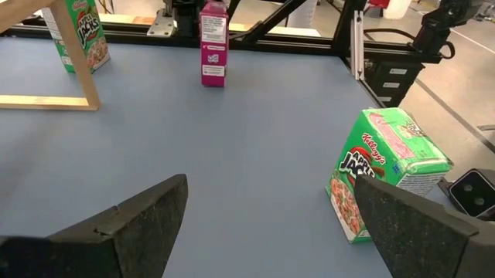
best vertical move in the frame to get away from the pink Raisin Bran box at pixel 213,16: down
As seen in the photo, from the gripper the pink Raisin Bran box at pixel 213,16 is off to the left.
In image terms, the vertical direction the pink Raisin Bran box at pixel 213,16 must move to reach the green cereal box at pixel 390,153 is down.
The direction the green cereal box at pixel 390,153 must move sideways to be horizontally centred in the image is left.
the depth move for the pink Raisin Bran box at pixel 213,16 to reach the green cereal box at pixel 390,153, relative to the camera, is closer
